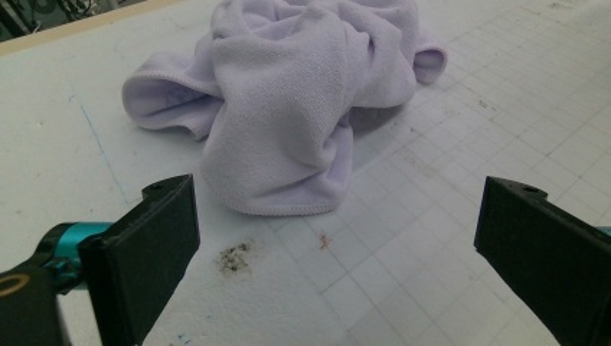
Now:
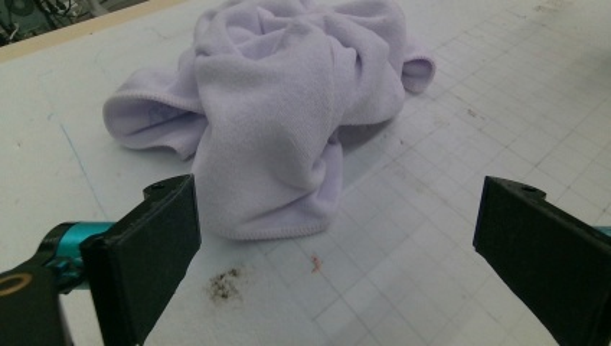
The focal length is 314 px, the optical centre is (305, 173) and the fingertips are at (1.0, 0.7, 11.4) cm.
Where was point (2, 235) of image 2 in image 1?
[24, 205]
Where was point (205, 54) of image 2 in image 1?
[222, 37]
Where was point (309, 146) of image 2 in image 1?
[321, 121]
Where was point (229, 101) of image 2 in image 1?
[245, 77]
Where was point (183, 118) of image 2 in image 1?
[199, 102]
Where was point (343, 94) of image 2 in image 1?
[356, 74]
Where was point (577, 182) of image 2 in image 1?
[588, 172]
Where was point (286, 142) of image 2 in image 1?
[298, 116]
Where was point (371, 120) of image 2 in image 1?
[382, 103]
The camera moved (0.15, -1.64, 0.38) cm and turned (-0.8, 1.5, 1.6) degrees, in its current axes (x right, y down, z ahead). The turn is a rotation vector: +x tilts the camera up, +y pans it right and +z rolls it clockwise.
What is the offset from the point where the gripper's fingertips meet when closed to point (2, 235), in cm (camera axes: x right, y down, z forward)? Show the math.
Match in image 1: (24, 205)
Lens distortion: small
Corrected for the turn = (24, 205) rotated by (0.8, -1.5, -1.6) degrees = (10, 209)
Parallax in y = 209 - 235 = -26 px
Pixels from centre = 209 - 173 = 36 px
Depth = (focal length * move down - pixels from centre * move ahead) / parallax = (314 * (-1.64) - 36 * 0.38) / (-26) = (-514.96 - 13.68) / (-26) = -528.64 / (-26) = 20.3 cm
Right of the camera ≈ -19.8 cm
Down from the camera ≈ 4.1 cm
From the fingertips = (right, down, depth) - fingertips = (-19.8, 4.1, 20.3) - (1.0, 0.7, 11.4) = (-20.8, 3.4, 8.9) cm
Between the fingers? no
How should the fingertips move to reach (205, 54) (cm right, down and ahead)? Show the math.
Match in image 1: (222, 37)
Lens distortion: small
Corrected for the turn = (222, 37) rotated by (0.8, -1.5, -1.6) degrees = (209, 33)
Parallax in y = 33 - 54 = -21 px
Pixels from centre = 33 - 173 = -140 px
Depth = (focal length * move down - pixels from centre * move ahead) / parallax = (314 * (-1.64) - (-140) * 0.38) / (-21) = (-514.96 - (-53.2)) / (-21) = -461.76 / (-21) = 22.0 cm
Right of the camera = (x - centre x) * depth / focal length = (205 - 305) * 22.0 / 314 = -7.0 cm
Down from the camera = (y - centre y) * depth / focal length = (54 - 173) * 22.0 / 314 = -8.3 cm
From the fingertips = (right, down, depth) - fingertips = (-7.0, -8.3, 22.0) - (1.0, 0.7, 11.4) = (-8.0, -9.0, 10.6) cm
Between the fingers? no
